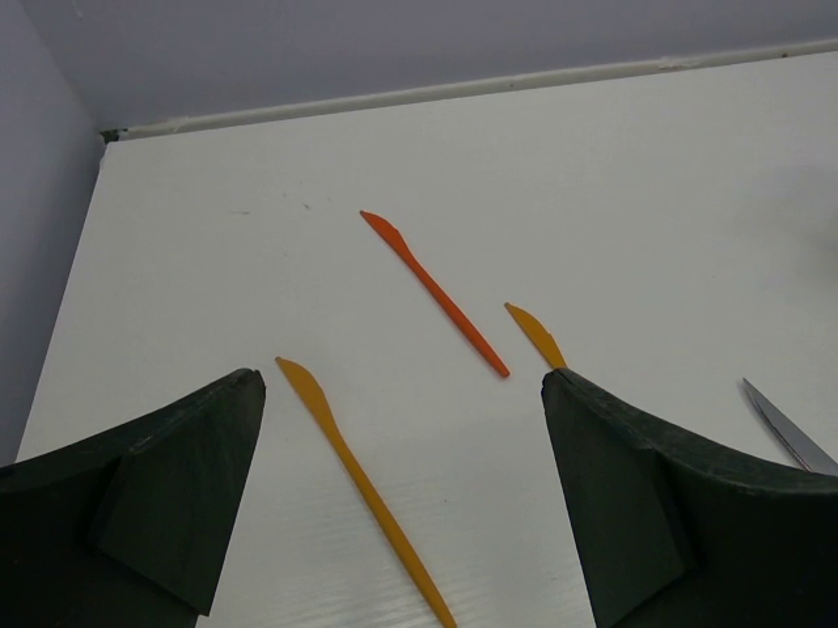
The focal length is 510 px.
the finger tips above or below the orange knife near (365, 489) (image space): above
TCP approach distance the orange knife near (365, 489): 2 centimeters
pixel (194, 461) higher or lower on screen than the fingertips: lower
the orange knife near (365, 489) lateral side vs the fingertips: left
